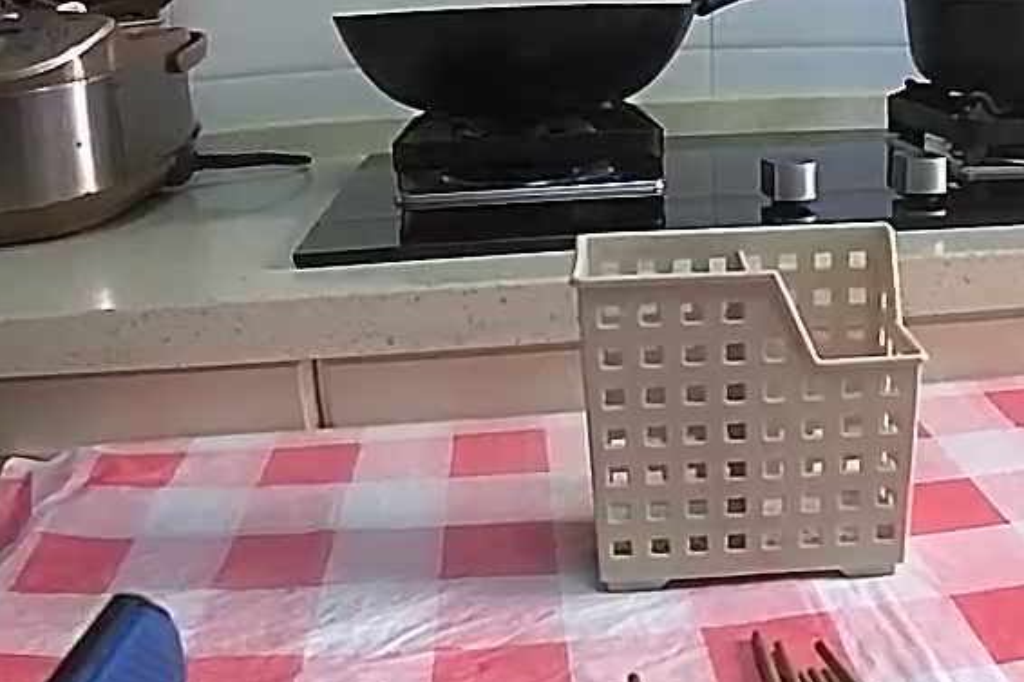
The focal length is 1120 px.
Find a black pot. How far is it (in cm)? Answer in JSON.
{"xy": [1017, 18], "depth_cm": 88.7}
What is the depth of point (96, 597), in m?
0.48
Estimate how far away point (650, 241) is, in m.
0.53
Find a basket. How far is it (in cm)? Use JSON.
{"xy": [746, 362], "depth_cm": 46.3}
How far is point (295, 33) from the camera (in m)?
1.17
